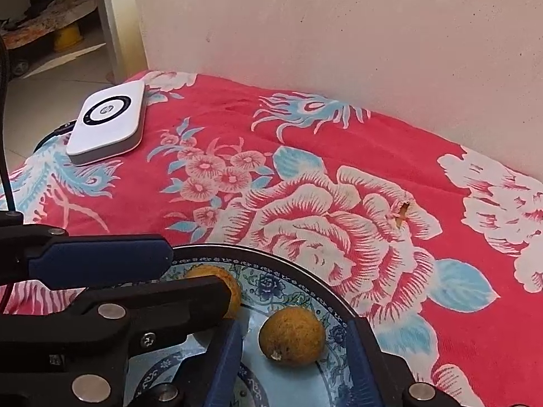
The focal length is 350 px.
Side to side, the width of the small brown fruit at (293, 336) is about 2.5cm.
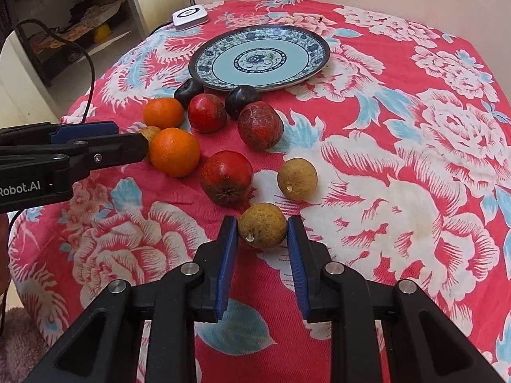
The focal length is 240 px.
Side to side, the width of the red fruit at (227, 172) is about 2.9cm.
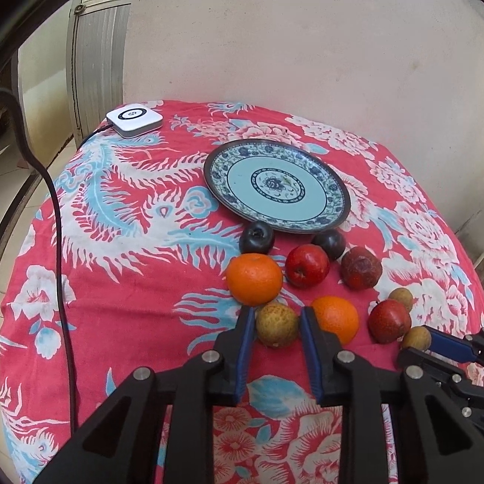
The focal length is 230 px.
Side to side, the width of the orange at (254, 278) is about 3.3cm.
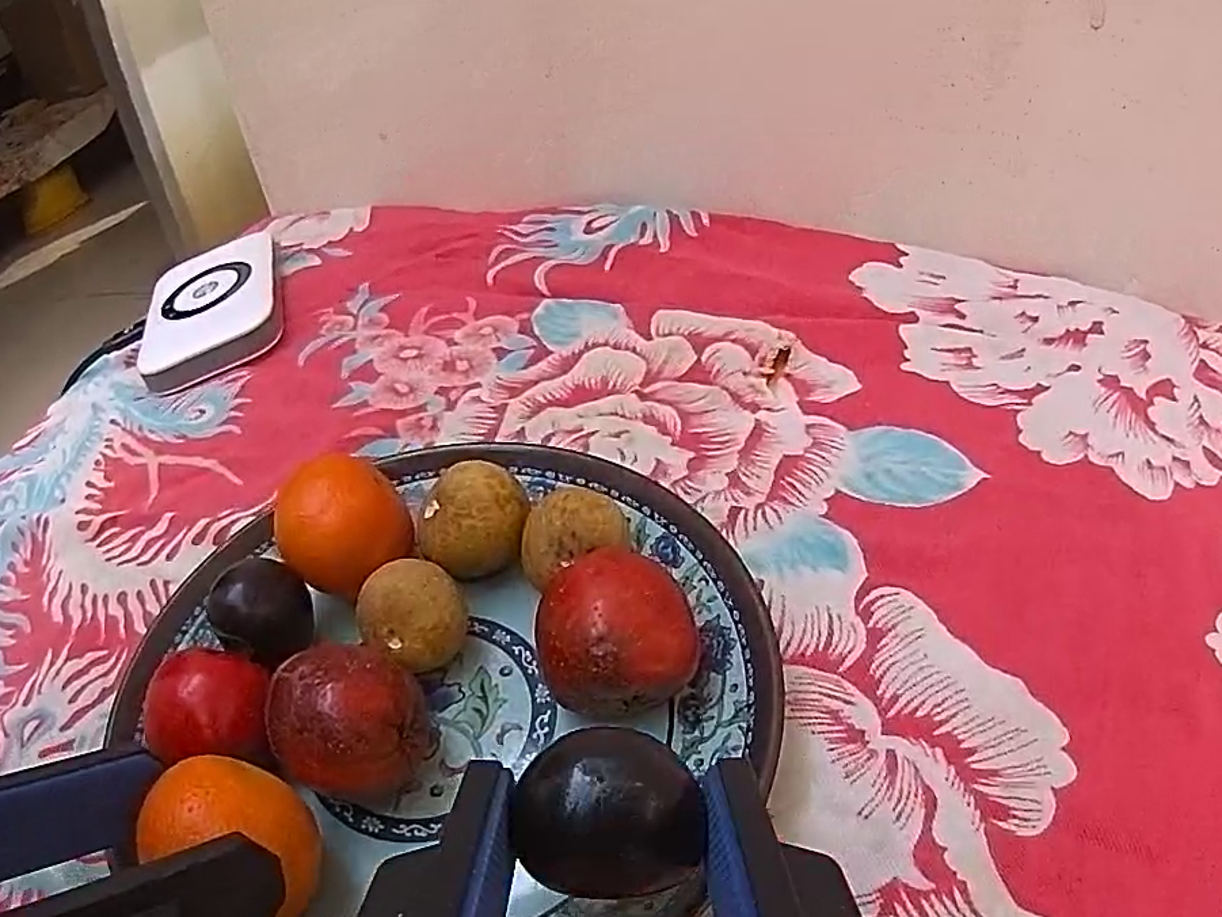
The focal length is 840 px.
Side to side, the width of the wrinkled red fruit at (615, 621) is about 3.0cm.
